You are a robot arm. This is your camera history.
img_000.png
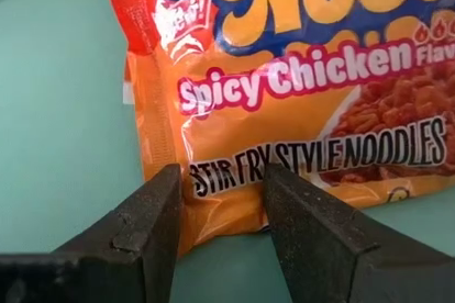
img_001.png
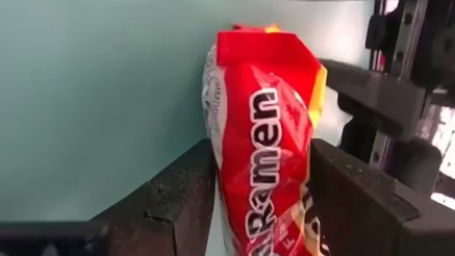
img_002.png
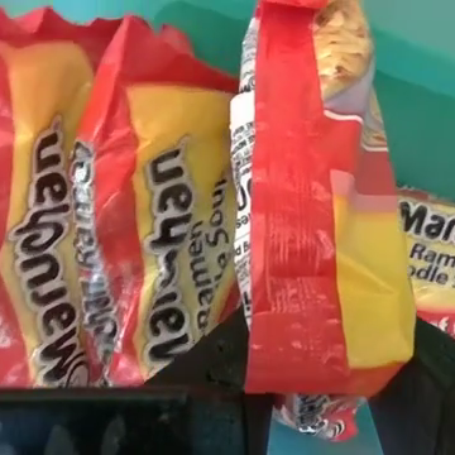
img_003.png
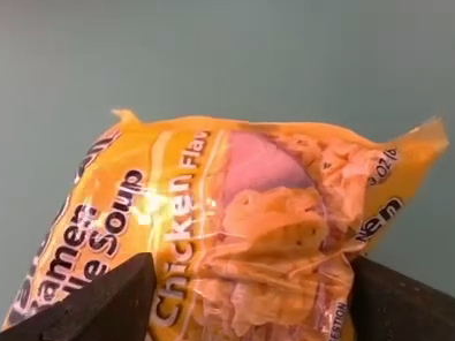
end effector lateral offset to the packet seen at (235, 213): 0.5 cm to the left
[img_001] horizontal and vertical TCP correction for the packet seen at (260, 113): 0.3 cm to the left, then 2.1 cm up
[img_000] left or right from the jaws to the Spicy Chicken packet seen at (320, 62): right
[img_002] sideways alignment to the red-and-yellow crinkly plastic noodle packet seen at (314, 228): 0.4 cm to the left
